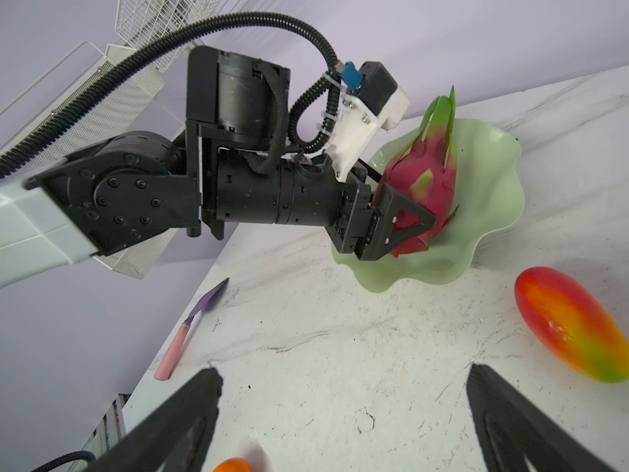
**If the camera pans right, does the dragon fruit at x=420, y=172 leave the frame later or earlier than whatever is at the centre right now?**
Later.

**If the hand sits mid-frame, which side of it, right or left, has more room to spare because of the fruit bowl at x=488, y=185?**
Left.

